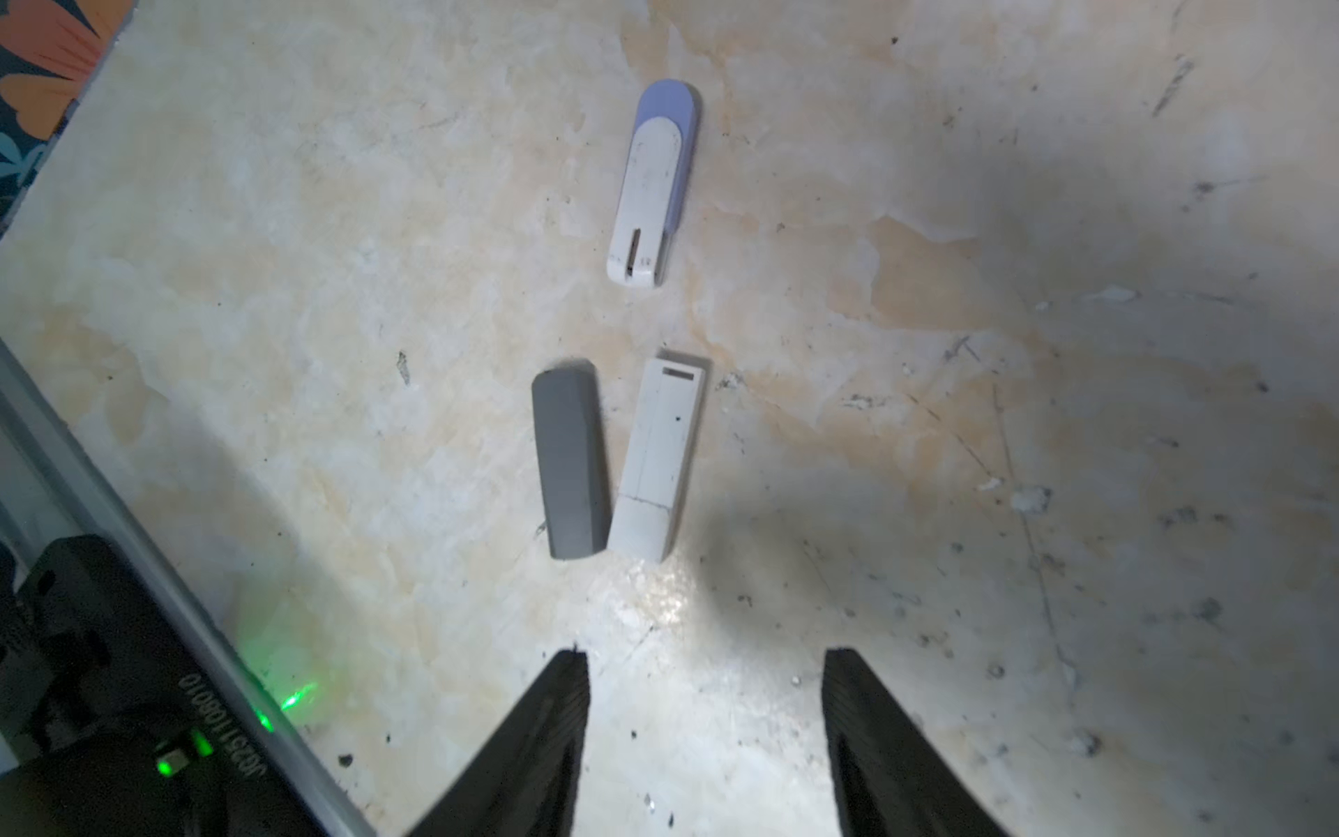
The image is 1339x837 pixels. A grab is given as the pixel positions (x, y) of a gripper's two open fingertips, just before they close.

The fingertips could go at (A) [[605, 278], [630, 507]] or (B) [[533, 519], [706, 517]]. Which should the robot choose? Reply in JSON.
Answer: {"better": "B", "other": "slips"}

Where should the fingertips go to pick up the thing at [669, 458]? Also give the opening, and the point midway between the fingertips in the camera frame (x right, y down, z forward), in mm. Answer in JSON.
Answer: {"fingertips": [[513, 432], [713, 478]], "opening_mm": 66, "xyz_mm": [-22, 12, 144]}

